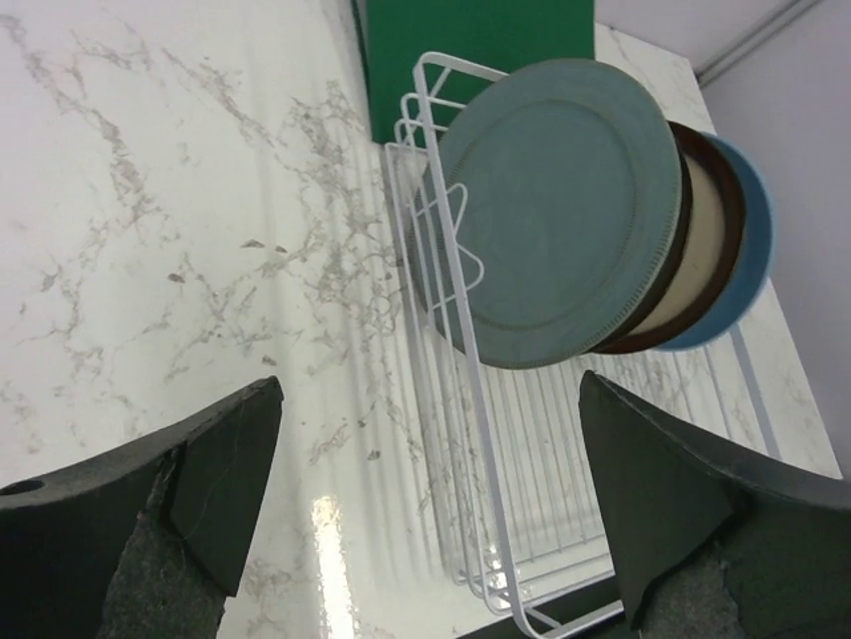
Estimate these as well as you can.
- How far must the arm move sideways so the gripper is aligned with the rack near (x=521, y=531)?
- 3.0 inches to the right.
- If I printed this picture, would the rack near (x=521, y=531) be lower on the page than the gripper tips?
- Yes.
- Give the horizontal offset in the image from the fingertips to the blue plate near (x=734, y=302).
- 9.6 inches to the right.
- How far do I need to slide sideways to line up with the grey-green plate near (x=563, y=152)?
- 3.7 inches to the right.
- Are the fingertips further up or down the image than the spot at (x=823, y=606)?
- Up.
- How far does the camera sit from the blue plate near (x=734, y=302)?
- 16.3 inches.
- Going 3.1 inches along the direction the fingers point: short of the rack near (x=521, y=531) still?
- No.
